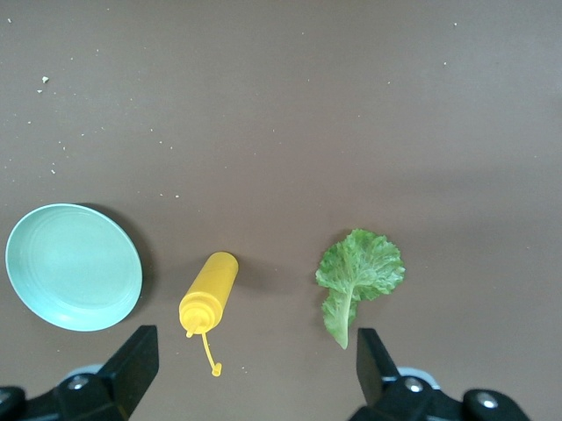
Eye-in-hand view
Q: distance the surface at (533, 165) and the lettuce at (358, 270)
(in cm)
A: Roughly 27.3 centimeters.
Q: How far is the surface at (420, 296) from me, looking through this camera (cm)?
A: Roughly 50.5 centimeters.
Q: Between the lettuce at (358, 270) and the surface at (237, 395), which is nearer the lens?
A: The lettuce at (358, 270).
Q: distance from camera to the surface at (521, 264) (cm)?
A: Roughly 48.6 centimeters.
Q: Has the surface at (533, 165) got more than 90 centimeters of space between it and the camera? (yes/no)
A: No.
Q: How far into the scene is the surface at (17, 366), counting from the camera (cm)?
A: Roughly 55.9 centimeters.
